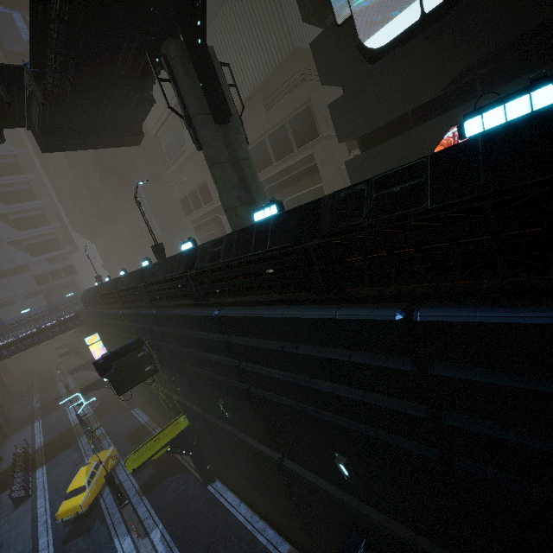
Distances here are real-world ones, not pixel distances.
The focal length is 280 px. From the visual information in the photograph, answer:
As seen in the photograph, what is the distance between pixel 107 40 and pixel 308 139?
44.8 ft

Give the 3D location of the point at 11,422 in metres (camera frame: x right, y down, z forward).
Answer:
(-38.46, 21.27, 40.16)

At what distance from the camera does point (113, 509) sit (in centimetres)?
1836

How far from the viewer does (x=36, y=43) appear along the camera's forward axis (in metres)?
11.3

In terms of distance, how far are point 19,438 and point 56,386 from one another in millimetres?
17054

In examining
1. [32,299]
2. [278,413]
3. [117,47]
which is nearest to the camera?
[278,413]

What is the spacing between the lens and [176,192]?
121 feet

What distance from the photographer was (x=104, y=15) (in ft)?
33.8

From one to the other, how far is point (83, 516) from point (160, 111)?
126ft

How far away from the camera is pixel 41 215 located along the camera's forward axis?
210 feet

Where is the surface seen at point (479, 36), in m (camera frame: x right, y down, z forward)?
(7.35, -8.67, 9.99)

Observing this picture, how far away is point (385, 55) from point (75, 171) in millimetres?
59739

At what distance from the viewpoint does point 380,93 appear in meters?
12.8

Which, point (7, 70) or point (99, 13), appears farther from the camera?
point (7, 70)

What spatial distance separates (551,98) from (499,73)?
10274 millimetres

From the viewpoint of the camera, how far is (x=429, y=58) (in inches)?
439

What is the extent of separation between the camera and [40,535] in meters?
18.5

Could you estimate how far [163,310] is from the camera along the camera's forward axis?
12.6 meters

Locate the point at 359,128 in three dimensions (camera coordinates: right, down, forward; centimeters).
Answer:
(418, -750, 1400)

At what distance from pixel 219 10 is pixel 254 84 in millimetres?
6912

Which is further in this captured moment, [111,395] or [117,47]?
[111,395]

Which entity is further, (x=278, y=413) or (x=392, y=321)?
(x=278, y=413)

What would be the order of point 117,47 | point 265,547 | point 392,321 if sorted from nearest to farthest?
point 392,321 < point 117,47 < point 265,547
